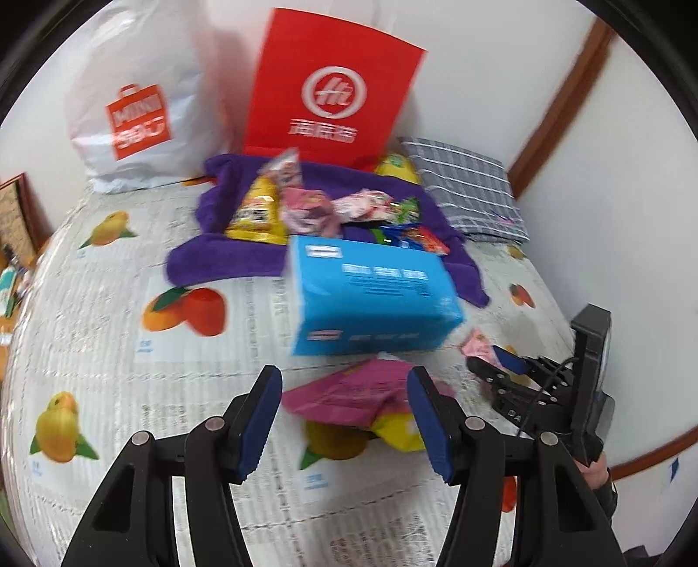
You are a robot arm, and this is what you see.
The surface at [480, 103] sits 0.419 m from the camera.
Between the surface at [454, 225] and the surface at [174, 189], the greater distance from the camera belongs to the surface at [454, 225].
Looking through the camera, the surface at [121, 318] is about 0.182 m away.
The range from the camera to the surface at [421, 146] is 0.457 m.
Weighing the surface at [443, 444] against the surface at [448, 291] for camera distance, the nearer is the surface at [443, 444].
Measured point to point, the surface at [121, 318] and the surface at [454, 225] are 0.471 m apart.
